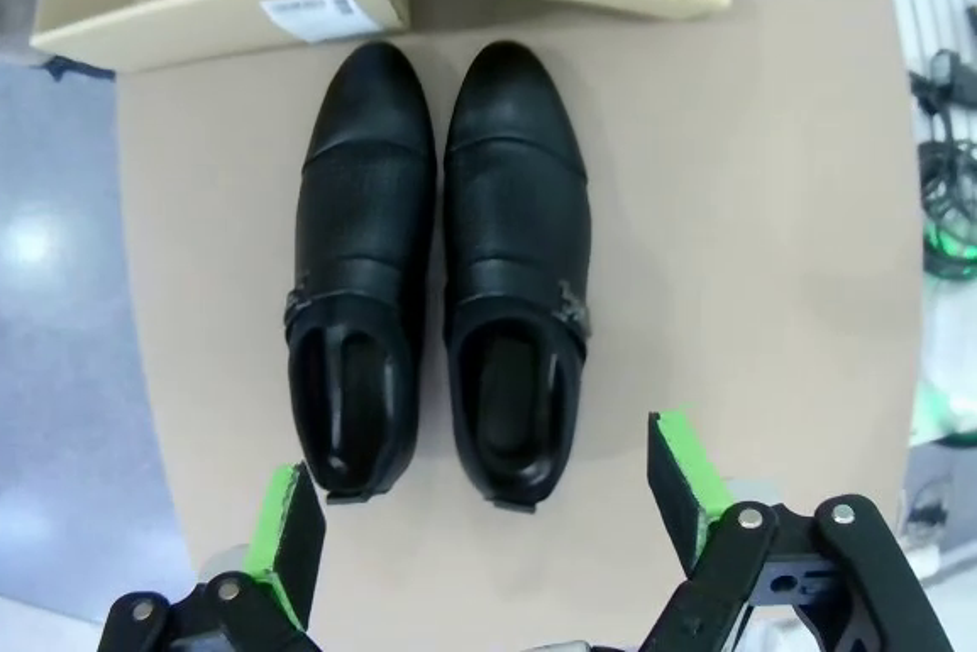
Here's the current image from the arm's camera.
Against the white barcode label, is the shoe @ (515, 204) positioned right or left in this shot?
Right

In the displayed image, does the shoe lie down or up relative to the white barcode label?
Down

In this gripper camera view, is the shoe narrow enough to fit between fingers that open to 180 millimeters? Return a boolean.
True

